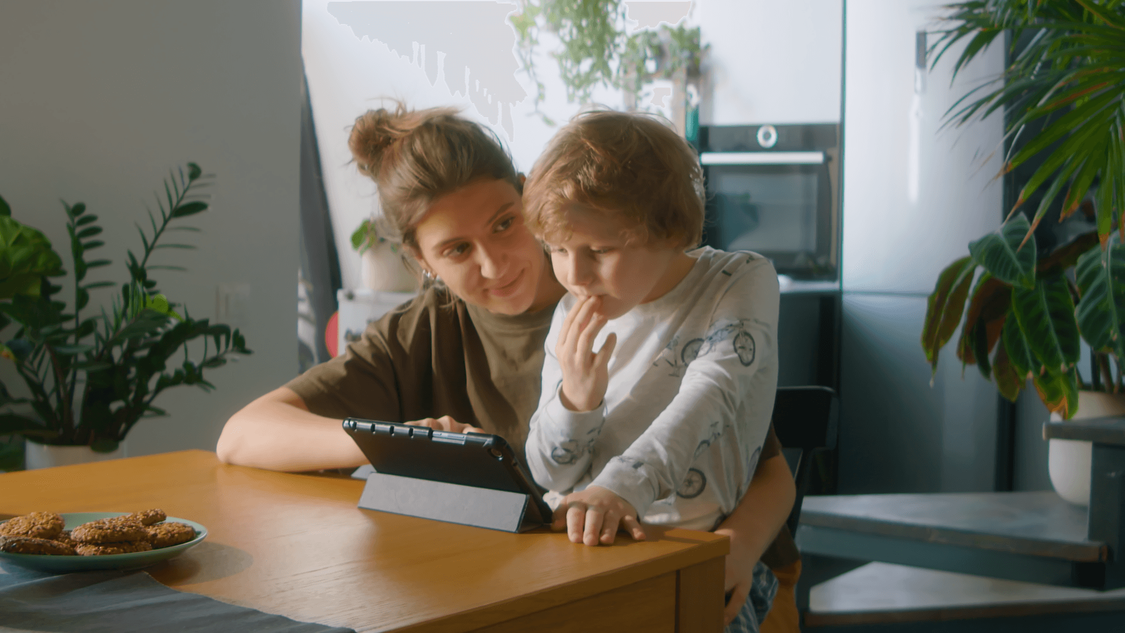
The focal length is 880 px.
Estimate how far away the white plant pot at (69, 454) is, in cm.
190.2
